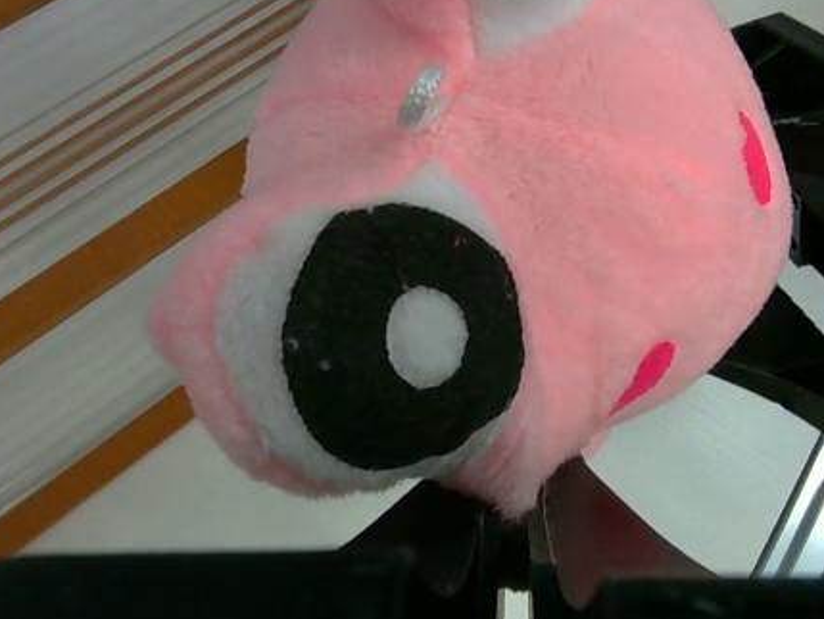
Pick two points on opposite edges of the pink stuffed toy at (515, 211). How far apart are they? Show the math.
Actual size ≈ 7.7 cm
Edge pixels: (264, 98), (752, 318)
Size in pixels = √((752 - 264)² + (318 - 98)²) = 535 px
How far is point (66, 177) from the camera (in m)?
0.461
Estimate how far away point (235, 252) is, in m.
0.077
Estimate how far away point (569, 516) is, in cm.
8.8
